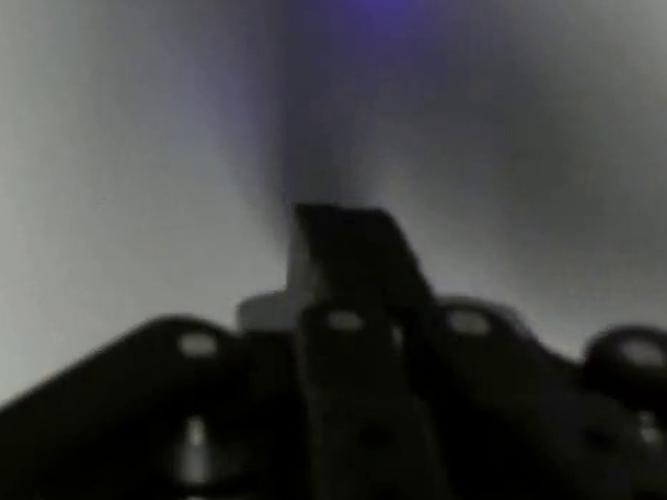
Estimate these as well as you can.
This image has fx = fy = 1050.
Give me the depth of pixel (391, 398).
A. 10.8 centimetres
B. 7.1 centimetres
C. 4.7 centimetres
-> A
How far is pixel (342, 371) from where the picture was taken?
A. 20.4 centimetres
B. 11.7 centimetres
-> B
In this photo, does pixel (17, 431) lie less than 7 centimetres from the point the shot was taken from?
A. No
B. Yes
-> A
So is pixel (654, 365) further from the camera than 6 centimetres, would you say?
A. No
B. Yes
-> B
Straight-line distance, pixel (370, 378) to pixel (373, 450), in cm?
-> 1.7 centimetres
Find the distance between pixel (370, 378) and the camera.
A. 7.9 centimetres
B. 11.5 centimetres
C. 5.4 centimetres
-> B
